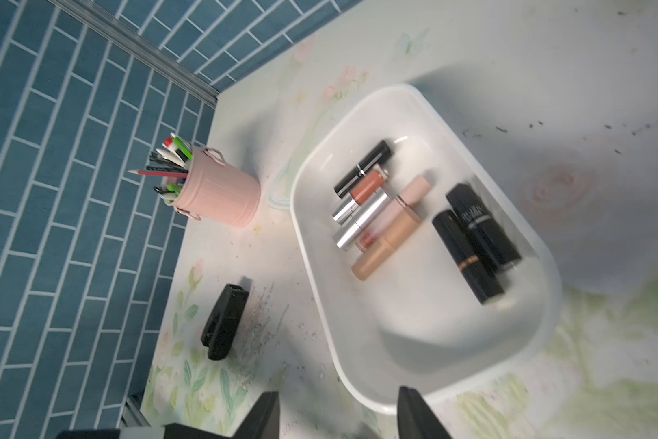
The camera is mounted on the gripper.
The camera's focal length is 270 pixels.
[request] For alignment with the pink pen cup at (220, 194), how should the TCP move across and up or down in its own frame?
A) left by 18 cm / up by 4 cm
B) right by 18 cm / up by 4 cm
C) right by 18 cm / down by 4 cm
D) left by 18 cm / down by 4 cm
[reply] D
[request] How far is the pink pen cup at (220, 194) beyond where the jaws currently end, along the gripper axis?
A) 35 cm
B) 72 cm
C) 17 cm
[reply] A
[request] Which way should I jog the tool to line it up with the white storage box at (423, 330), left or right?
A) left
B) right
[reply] B
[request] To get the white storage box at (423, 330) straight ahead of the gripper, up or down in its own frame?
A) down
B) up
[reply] A
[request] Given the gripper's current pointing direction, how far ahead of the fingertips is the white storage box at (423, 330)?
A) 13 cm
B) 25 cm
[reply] A
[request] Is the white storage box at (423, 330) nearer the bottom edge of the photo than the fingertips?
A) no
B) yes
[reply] A
